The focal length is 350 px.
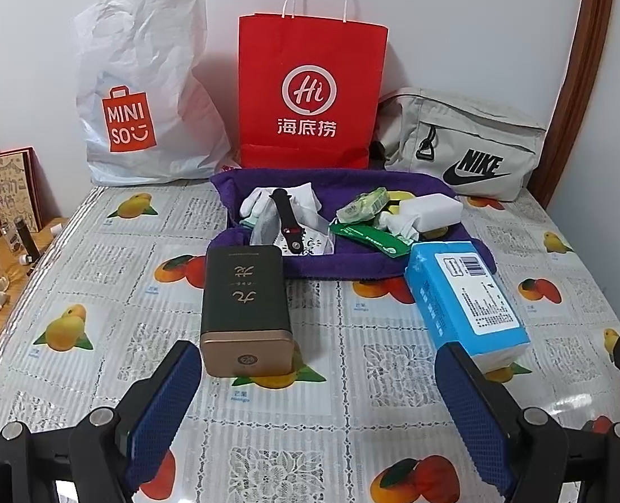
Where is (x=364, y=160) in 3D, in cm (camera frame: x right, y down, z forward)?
(9.4, -15.9, 58.4)

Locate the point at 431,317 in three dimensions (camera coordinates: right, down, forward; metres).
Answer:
(0.133, 0.072, 0.357)

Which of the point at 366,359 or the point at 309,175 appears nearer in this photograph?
the point at 366,359

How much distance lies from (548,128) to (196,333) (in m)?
0.872

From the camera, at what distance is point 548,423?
6.5cm

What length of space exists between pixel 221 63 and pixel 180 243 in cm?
36.4

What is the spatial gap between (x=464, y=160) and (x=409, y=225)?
9.34 inches

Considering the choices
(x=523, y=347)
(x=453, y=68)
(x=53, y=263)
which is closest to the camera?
(x=523, y=347)

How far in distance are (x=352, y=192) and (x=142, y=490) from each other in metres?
0.503

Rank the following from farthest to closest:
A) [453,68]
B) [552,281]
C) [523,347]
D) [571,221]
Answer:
[571,221]
[453,68]
[552,281]
[523,347]

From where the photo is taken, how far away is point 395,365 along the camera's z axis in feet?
1.097

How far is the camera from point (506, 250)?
49.9 centimetres

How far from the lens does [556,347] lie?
0.354 m

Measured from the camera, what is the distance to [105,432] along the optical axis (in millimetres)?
65

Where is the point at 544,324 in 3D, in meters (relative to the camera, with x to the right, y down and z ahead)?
(0.317, 0.099, 0.382)

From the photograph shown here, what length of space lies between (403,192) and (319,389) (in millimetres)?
340

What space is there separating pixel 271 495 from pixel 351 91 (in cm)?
53.5

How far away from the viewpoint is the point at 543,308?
1.323 ft

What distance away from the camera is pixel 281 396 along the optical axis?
300mm

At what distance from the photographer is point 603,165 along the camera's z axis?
540 mm

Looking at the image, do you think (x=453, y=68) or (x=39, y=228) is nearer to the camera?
(x=453, y=68)

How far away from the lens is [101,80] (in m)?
0.391

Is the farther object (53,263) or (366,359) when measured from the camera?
(53,263)
